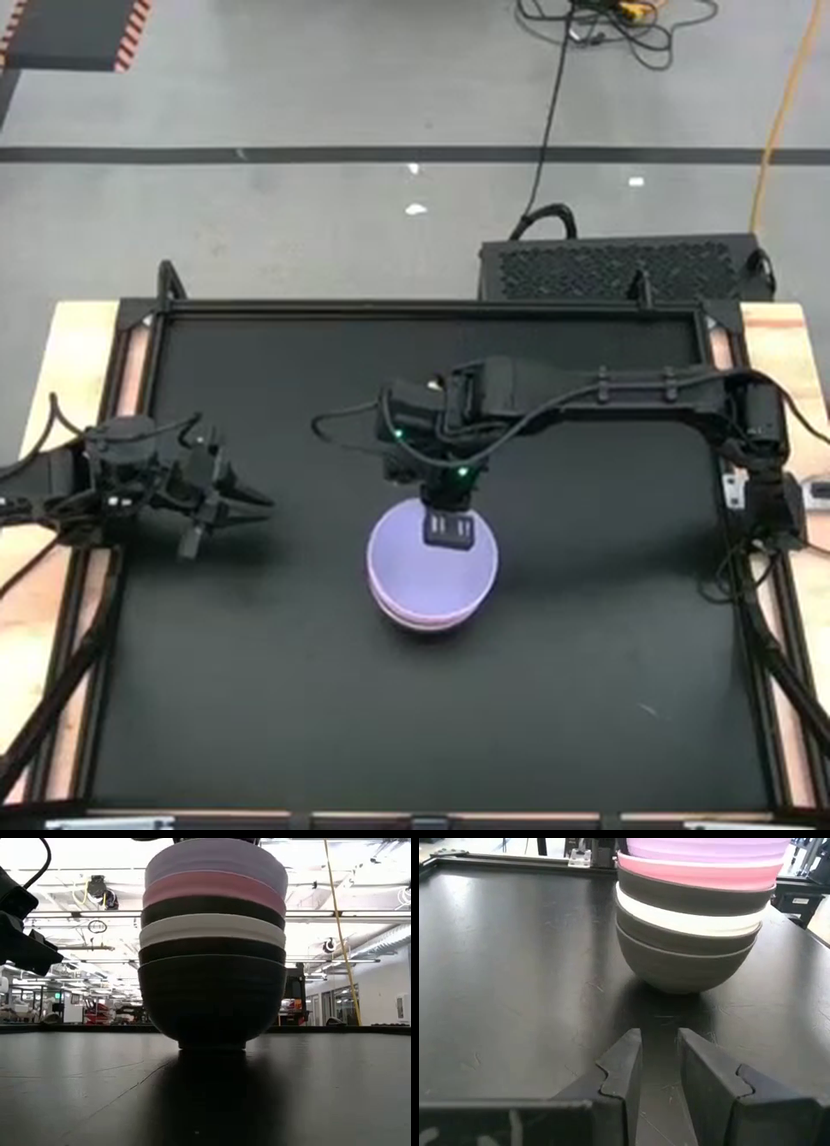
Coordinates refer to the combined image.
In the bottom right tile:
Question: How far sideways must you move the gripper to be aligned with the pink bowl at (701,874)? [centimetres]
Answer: right: 3.7

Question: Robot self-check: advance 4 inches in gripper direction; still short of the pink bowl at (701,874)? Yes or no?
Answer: yes

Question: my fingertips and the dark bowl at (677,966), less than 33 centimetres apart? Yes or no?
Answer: yes

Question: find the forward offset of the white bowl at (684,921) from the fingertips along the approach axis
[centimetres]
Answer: 13.3

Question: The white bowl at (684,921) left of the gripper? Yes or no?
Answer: no

